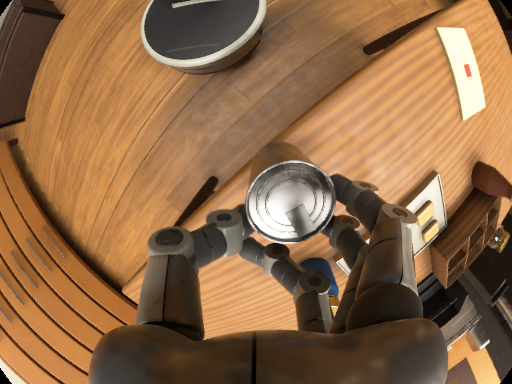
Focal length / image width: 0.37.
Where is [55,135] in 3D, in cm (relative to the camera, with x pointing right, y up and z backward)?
(-185.4, 52.3, -94.9)

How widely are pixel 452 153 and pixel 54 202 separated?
2848 millimetres

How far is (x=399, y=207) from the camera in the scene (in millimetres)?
84

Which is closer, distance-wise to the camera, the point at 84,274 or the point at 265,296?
the point at 265,296

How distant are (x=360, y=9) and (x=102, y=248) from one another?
9.570ft

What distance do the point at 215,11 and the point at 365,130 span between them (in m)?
0.814

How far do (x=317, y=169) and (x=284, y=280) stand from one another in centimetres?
8.1

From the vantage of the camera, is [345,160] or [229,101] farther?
[229,101]

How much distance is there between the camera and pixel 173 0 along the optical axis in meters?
0.436

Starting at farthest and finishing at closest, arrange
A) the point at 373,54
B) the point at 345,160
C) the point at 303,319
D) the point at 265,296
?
the point at 373,54 > the point at 265,296 > the point at 345,160 > the point at 303,319

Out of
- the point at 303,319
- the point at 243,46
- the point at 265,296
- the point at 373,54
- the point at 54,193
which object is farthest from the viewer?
the point at 54,193

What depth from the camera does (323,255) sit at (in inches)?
10.37

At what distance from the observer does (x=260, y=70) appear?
84.2 centimetres

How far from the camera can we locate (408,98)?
16.6 cm

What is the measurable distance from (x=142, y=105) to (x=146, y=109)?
4.2cm

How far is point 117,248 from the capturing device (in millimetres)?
1390

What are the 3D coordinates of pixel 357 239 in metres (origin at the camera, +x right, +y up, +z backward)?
(0.067, -0.031, -0.109)

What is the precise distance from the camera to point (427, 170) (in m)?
0.202

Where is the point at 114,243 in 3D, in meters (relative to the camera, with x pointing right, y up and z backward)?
(-1.335, -0.486, -1.367)

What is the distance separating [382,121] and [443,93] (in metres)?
0.147

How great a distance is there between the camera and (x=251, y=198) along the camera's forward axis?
0.122m

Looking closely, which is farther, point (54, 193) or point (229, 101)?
point (54, 193)

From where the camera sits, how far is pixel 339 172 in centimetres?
21.1
